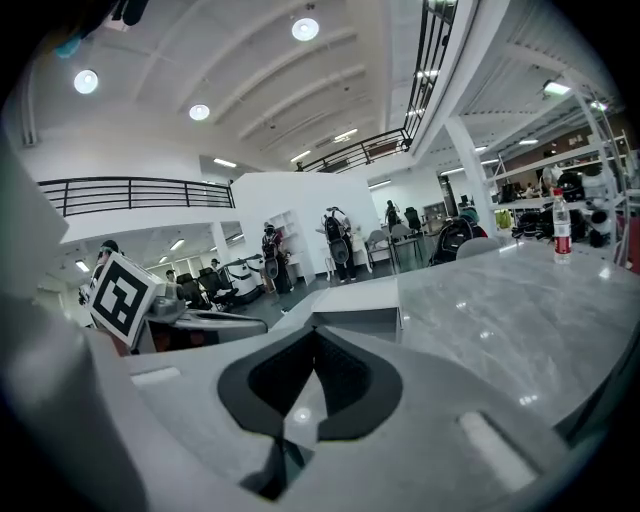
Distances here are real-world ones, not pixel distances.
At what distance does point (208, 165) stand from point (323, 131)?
5.530m

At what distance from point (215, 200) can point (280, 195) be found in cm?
225.1

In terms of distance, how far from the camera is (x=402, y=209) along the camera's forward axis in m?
4.981

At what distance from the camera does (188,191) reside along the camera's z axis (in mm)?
3259

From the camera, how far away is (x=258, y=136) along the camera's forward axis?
5522mm

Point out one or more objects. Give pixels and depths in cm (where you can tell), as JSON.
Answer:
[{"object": "clear bottle", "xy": [562, 231]}, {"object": "box", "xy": [360, 321], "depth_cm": 37.4}]

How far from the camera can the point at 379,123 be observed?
18.009 feet

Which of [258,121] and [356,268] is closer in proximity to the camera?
[356,268]

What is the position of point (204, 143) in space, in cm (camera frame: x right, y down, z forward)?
(-417.8, -407.1, 408.2)

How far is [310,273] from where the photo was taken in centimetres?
367.0

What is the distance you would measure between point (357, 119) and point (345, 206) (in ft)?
19.287

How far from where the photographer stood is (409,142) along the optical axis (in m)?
3.780

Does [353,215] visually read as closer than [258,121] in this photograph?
Yes

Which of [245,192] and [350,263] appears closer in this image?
[350,263]

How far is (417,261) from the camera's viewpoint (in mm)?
2650

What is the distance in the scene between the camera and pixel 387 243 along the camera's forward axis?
113.27 inches

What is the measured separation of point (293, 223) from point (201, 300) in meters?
2.720

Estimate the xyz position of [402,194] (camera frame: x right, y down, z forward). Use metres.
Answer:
(3.109, -2.128, 4.864)
